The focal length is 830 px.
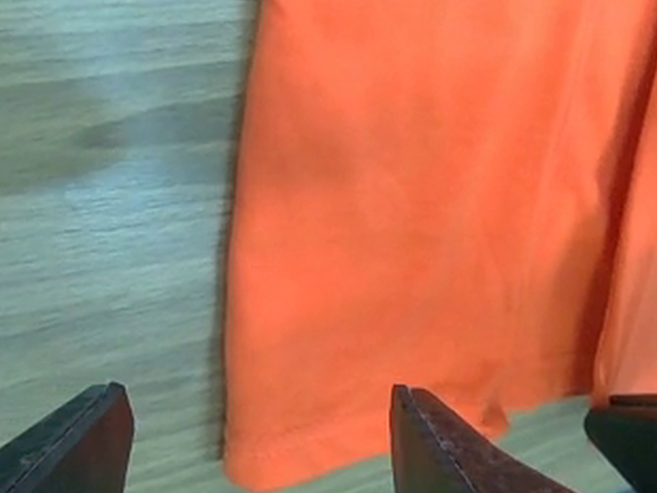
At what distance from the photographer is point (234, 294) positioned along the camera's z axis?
8.77 inches

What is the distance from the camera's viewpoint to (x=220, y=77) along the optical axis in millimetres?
202

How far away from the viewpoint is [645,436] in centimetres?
26.8

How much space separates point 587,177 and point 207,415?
0.146m

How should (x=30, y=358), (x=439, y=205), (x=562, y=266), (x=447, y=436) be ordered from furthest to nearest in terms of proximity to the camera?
1. (x=562, y=266)
2. (x=439, y=205)
3. (x=30, y=358)
4. (x=447, y=436)

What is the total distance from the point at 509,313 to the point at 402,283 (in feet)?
0.160

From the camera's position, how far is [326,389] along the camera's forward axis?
249 millimetres

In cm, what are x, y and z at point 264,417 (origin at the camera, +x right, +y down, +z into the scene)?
(-1.9, 5.0, 23.8)

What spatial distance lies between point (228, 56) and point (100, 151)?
0.038 metres

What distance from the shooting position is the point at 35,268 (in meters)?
0.196

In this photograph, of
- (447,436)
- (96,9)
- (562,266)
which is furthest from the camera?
(562,266)

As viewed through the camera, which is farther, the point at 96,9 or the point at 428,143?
the point at 428,143

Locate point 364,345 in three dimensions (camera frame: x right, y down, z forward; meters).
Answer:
(0.011, 0.030, 0.252)

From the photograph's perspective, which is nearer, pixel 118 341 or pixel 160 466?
pixel 118 341

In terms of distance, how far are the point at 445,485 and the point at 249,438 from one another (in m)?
0.145

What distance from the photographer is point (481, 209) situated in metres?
0.256

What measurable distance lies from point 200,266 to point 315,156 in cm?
4.2

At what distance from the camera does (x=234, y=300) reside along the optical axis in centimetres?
22.4

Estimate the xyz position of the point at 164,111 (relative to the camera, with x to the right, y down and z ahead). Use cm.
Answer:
(-3.9, -3.2, 19.9)

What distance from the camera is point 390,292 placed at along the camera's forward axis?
250 mm

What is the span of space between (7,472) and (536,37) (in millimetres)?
199

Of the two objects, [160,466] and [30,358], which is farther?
[160,466]

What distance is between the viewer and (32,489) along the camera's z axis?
0.095 metres
